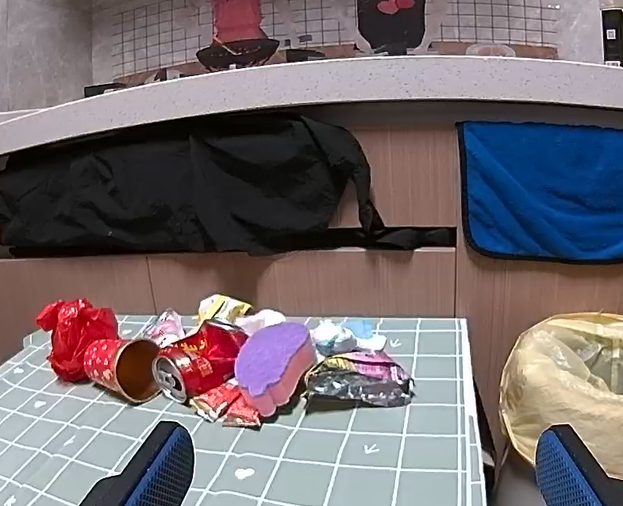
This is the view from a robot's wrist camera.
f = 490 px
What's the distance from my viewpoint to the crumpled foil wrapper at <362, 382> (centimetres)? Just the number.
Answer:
44
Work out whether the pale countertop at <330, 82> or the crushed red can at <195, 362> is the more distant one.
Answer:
pale countertop
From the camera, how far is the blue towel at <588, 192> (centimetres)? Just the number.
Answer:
53
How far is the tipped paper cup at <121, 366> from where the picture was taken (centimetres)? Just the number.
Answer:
47
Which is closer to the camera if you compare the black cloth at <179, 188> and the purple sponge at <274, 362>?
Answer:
purple sponge
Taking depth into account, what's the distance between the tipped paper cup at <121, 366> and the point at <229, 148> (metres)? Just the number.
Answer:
0.30
